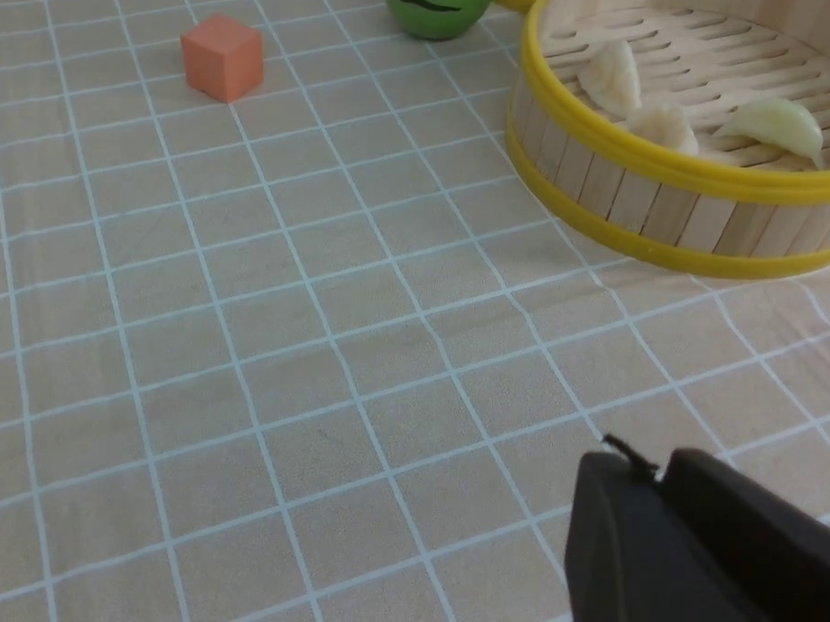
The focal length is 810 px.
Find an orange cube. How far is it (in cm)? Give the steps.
Location: (220, 42)
Edges: (217, 13), (230, 101)
Span in pixels = sqrt((230 - 217)^2 + (101 - 13)^2) = 89 px
Real span: about 5.5 cm
Distance from the camera = focal length * real span / span in pixels = 810 * 5.5 / 89 = 50.1 cm
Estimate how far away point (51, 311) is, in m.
0.401
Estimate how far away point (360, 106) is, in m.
0.517
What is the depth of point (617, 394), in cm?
37.8
